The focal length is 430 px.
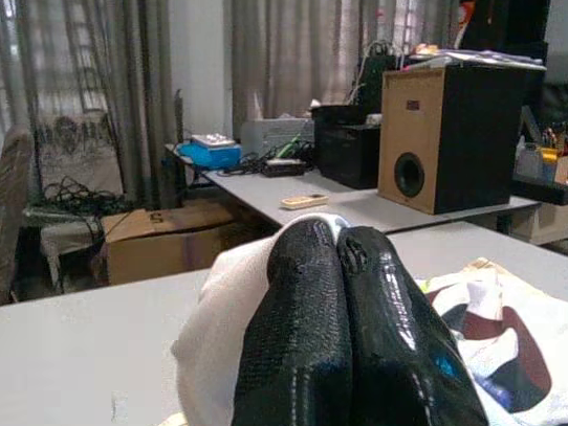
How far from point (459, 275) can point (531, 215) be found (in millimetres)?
947

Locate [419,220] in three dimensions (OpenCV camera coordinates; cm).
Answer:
(30.2, 1.6, 93.7)

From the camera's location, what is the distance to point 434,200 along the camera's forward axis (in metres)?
0.956

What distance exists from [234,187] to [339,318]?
1178 mm

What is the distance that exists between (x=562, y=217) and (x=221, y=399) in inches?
49.24

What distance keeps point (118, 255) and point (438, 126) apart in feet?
3.104

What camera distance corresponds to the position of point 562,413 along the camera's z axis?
21.2 centimetres

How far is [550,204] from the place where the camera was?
3.519ft

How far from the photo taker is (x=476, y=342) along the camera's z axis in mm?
239

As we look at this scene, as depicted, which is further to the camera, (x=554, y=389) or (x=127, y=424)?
(x=127, y=424)

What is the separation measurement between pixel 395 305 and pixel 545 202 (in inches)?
46.19

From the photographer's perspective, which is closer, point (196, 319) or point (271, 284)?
point (271, 284)

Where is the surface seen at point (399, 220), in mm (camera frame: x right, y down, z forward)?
(258, 16, 941)

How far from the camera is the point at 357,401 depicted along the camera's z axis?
0.061m

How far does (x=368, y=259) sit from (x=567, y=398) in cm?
21.6

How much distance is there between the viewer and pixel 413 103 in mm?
982

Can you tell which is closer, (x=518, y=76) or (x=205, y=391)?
(x=205, y=391)

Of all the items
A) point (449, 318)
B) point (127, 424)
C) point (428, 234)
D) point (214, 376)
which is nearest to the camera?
point (214, 376)

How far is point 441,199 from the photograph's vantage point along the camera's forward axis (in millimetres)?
960

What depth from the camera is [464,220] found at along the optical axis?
3.160 feet

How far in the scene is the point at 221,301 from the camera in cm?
11.0

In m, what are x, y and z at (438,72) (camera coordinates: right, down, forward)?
(0.335, -0.305, 0.903)

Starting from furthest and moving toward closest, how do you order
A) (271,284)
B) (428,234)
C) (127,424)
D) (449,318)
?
(428,234), (127,424), (449,318), (271,284)
